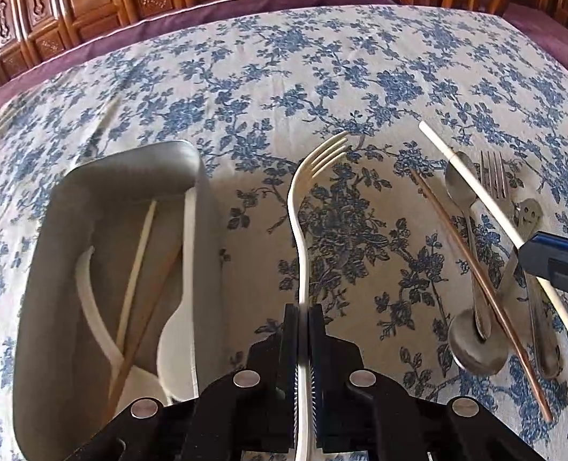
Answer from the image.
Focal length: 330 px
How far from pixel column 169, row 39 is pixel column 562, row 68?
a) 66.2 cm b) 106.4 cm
a) 66.2 cm
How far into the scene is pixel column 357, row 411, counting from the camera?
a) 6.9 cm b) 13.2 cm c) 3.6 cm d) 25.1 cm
a) 6.9 cm
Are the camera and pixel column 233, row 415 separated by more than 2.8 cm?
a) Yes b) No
a) Yes
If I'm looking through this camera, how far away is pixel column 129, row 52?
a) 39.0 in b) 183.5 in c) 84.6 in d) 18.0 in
d) 18.0 in
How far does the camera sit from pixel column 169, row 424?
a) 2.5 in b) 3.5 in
a) 2.5 in
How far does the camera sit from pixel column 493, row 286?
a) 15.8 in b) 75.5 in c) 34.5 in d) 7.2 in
d) 7.2 in
